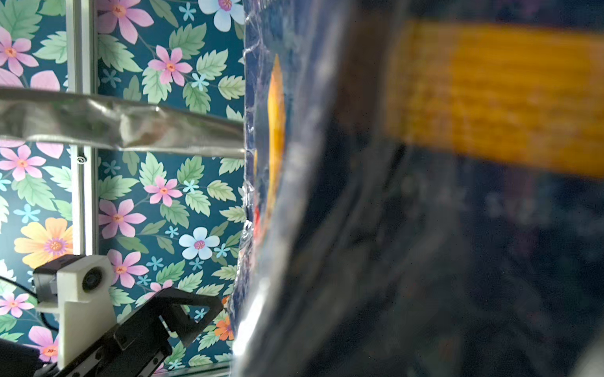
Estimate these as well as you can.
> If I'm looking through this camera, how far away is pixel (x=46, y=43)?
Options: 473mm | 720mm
473mm
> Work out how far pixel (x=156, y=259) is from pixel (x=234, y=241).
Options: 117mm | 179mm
179mm
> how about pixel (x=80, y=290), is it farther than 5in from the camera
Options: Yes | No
Yes
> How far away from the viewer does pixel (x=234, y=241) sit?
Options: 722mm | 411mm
722mm
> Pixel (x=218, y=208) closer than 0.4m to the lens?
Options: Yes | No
No
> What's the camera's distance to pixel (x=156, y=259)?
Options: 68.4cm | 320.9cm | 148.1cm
68.4cm
